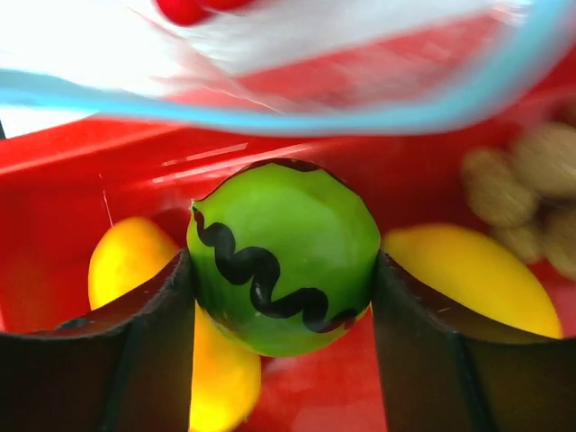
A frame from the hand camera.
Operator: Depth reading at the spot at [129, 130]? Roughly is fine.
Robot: 14 cm
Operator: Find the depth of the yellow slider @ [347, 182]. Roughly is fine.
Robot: There isn't a yellow slider in this view.
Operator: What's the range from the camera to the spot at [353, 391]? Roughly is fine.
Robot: 21 cm
